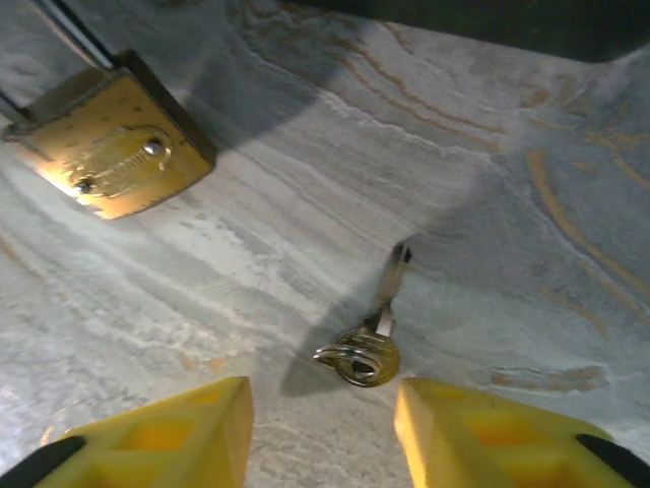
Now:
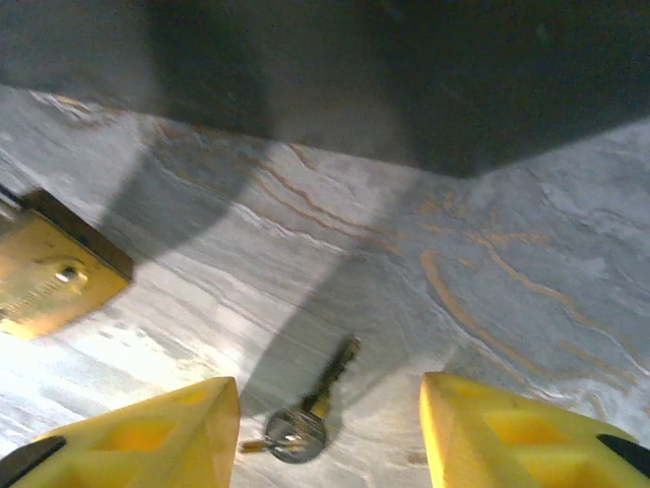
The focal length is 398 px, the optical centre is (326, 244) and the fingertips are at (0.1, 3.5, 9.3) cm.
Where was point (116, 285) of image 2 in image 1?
[199, 168]
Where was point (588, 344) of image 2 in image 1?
out of view
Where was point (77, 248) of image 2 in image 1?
[164, 118]
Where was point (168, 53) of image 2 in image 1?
out of view
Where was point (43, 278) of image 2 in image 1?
[131, 147]
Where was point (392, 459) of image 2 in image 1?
[473, 378]
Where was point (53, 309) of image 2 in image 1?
[139, 185]
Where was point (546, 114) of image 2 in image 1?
out of view
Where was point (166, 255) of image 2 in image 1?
[248, 145]
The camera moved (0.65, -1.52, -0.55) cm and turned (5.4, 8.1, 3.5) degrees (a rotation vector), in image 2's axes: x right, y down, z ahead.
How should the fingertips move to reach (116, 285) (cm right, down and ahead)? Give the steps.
Match in image 1: (199, 168)
Lens distortion: small
Corrected for the turn = (199, 168) rotated by (-5.4, -8.1, -3.5) degrees = (132, 213)
Disparity in y = 213 − 285 = -72 px
Pixels from centre = 213 − 244 = -31 px
Depth = (focal length × move down − pixels from centre × move ahead) ÷ disparity = (398 × (-1.52) − (-31) × (-0.55)) ÷ (-72) = (-604.96 − 17.05) ÷ (-72) = -622.01 ÷ (-72) = 8.6 cm
Right of the camera = (x − centre x) × depth ÷ focal length = (116 − 326) × 8.6 ÷ 398 = -4.5 cm
Down from the camera = (y − centre y) × depth ÷ focal length = (285 − 244) × 8.6 ÷ 398 = 0.9 cm
From the fingertips = (right, down, depth) − fingertips = (-4.5, 0.9, 8.6) − (0.1, 3.5, 9.3) = (-4.6, -2.6, -0.7) cm
Between the fingers? no
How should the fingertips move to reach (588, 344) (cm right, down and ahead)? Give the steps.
Match in image 1: out of view, so can't triangulate
Depth ≈ 9.6 cm
Right of the camera = (x − centre x) × depth ÷ focal length = (588 − 326) × 9.6 ÷ 398 = 6.3 cm
Down from the camera = (y − centre y) × depth ÷ focal length = (344 − 244) × 9.6 ÷ 398 = 2.4 cm
From the fingertips = (right, down, depth) − fingertips = (6.3, 2.4, 9.6) − (0.1, 3.5, 9.3) = (6.2, -1.1, 0.3) cm
Between the fingers? no
